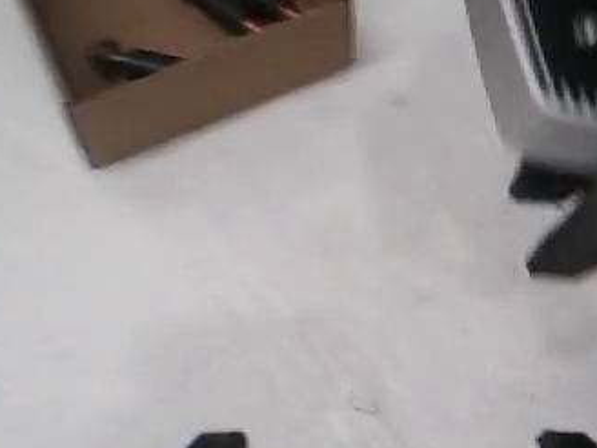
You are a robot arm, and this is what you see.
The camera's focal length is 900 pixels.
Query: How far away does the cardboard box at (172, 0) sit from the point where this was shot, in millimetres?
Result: 543 millimetres.
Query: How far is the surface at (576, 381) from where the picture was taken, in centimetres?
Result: 38.7 centimetres.
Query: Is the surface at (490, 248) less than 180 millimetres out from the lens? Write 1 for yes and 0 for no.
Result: 0
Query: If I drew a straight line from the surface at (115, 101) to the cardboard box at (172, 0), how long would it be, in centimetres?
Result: 12.1 centimetres.
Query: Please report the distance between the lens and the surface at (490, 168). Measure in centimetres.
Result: 45.7 centimetres.
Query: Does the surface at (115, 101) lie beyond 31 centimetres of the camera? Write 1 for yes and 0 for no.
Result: 1
